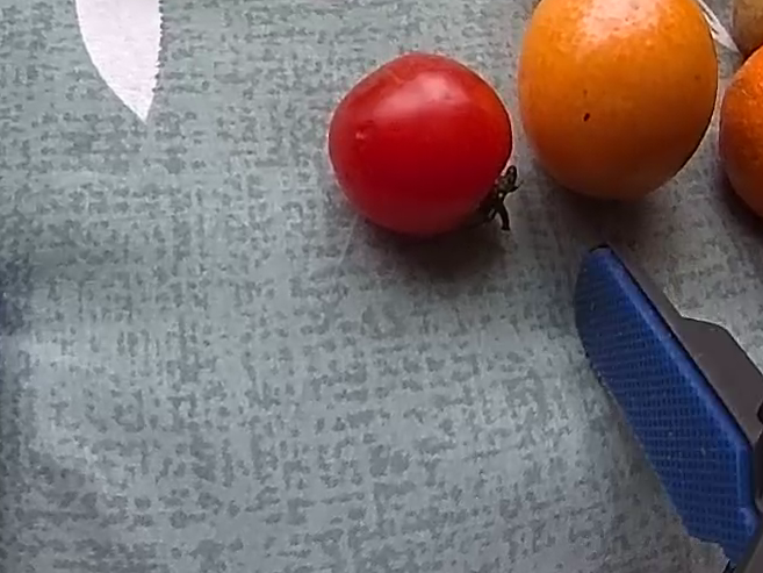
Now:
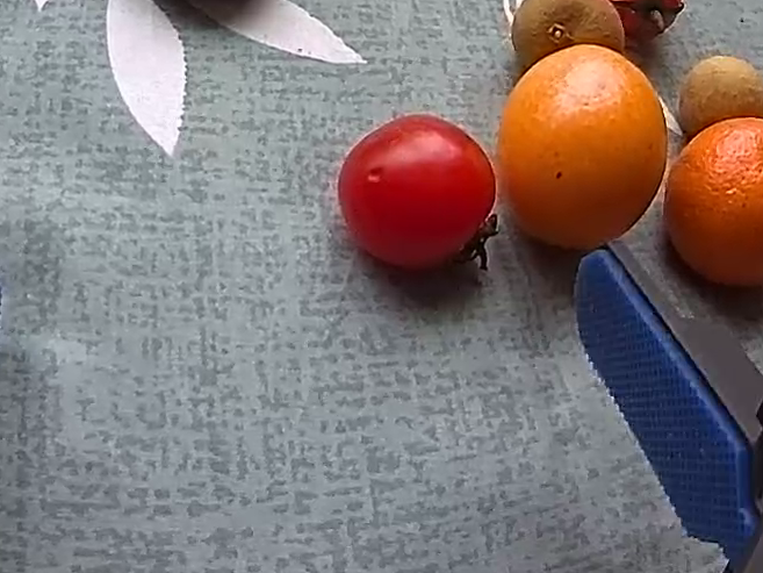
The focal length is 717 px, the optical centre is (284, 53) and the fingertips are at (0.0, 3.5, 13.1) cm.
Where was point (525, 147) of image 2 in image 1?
[548, 83]
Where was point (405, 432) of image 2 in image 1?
[415, 428]
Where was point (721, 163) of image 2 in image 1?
out of view
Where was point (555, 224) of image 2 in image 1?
[588, 173]
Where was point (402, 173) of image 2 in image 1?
[399, 127]
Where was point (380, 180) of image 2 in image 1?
[371, 137]
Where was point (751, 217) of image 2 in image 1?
out of view
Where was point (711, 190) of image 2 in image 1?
out of view
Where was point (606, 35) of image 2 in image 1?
out of view
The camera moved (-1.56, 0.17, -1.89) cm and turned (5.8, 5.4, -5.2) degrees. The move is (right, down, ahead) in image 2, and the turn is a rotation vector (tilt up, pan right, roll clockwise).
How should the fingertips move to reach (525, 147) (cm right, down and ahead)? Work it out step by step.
Match in image 1: (548, 83)
Lens distortion: small
Without the rotation = (548, 83) rotated by (-5.8, -5.4, 5.2) degrees = (469, 175)
Disparity in x = 469 - 525 = -56 px
Pixels from centre = 469 - 284 = 185 px
Depth = (focal length × move right - pixels from centre × move ahead) / disparity = (717 × (-1.56) - 185 × (-1.89)) / (-56) = (-1118.52 - (-349.65)) / (-56) = -768.87 / (-56) = 13.7 cm
Right of the camera ≈ 4.9 cm
Down from the camera ≈ 1.9 cm
From the fingertips = (right, down, depth) - fingertips = (4.9, 1.9, 13.7) - (0.0, 3.5, 13.1) = (4.9, -1.6, 0.6) cm
Between the fingers? maybe
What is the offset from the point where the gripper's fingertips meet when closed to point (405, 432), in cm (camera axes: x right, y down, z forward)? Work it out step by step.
Match in image 1: (415, 428)
Lens distortion: noticeable, but triangulation still works here
Without the rotation = (415, 428) rotated by (-5.8, -5.4, 5.2) degrees = (313, 529)
Disparity in y = 529 - 432 = 97 px
Pixels from centre = 529 - 53 = 476 px
Depth = (focal length × move down - pixels from centre × move ahead) / disparity = (717 × 0.17 - 476 × (-1.89)) / 97 = (121.89 - (-899.64)) / 97 = 1021.53 / 97 = 10.5 cm
Right of the camera ≈ 2.0 cm
Down from the camera ≈ 6.3 cm
From the fingertips = (right, down, depth) - fingertips = (2.0, 6.3, 10.5) - (0.0, 3.5, 13.1) = (2.0, 2.8, -2.6) cm
Between the fingers? no
